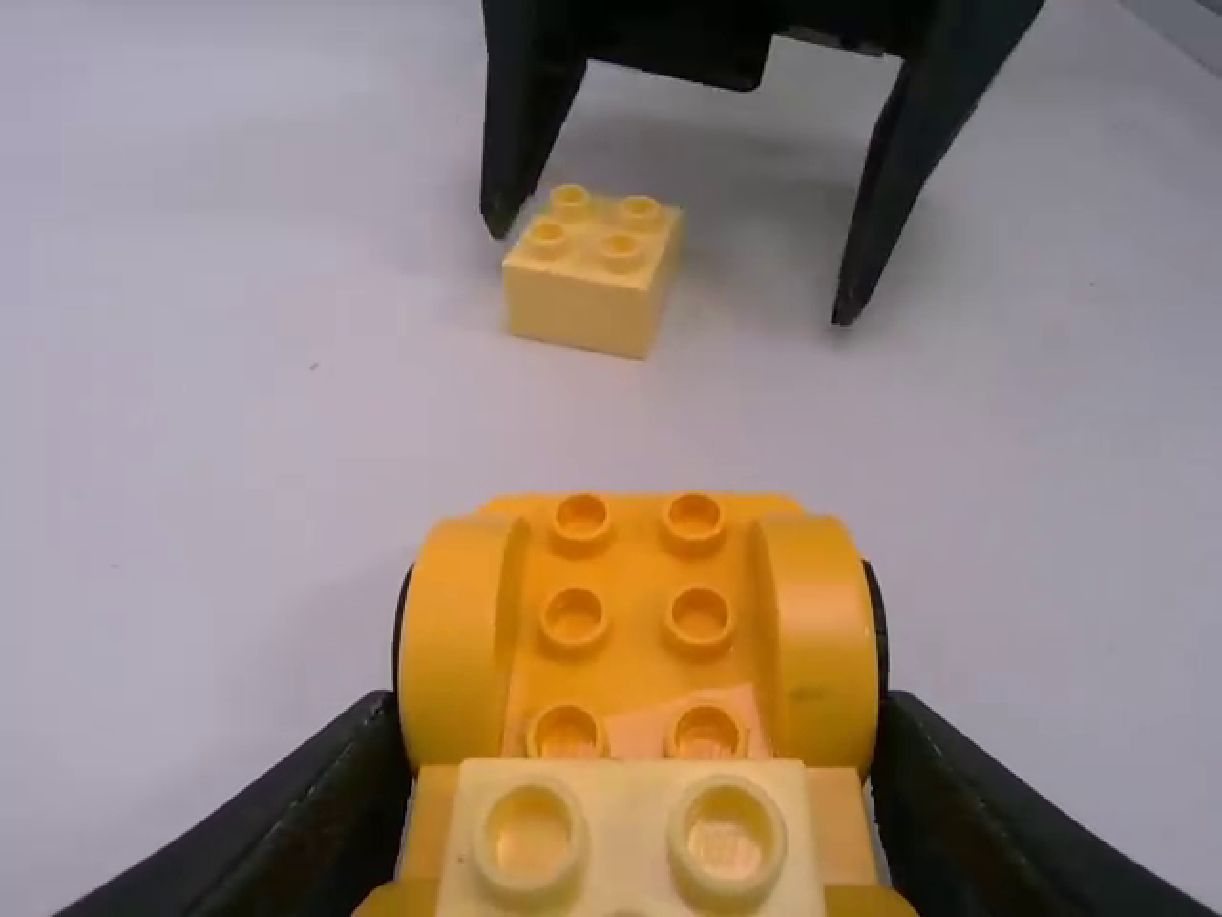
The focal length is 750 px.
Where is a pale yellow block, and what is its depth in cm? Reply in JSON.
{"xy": [663, 839], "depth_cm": 6.3}
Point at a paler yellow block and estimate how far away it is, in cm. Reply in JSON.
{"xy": [592, 262], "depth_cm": 16.0}
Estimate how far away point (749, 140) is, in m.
0.244
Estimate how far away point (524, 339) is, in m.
0.170
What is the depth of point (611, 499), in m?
0.111
